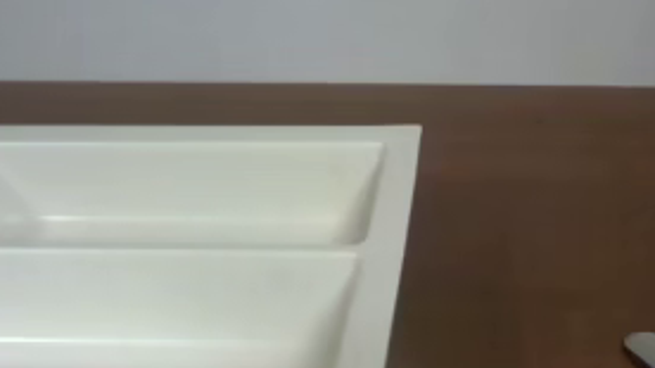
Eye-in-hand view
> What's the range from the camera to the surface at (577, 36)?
It's 22.9in away.
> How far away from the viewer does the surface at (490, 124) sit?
Estimated at 21.8in.
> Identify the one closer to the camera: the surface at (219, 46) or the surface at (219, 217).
The surface at (219, 217) sits closer.
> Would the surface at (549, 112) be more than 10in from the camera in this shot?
Yes
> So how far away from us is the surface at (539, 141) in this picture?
Estimated at 20.6in.
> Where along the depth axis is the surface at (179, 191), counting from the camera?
18.4in or so.
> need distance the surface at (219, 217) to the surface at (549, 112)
It comes to 10.1in.
